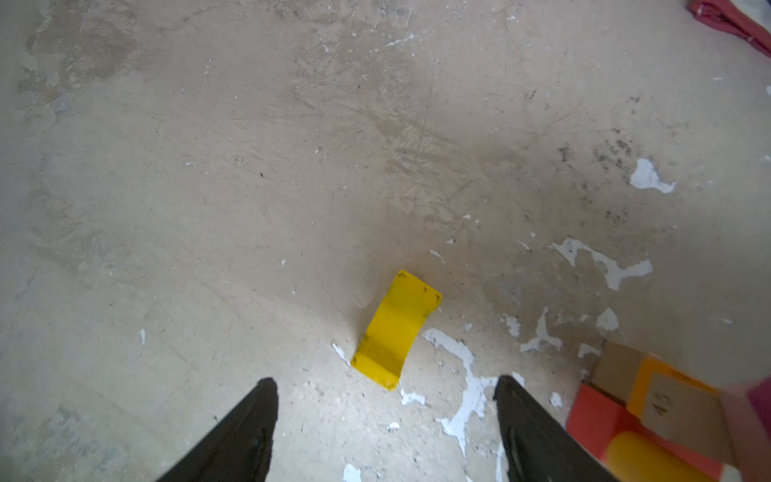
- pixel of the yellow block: (396, 329)
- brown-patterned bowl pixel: Not in frame.
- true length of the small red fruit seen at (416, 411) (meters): Not found.
